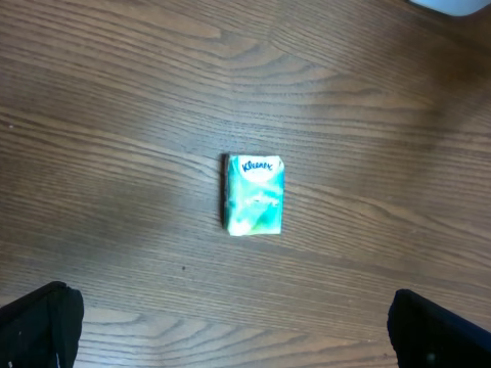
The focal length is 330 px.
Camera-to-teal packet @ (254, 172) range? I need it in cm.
30.7

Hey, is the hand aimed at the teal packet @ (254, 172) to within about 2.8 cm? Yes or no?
no

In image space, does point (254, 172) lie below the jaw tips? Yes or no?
no

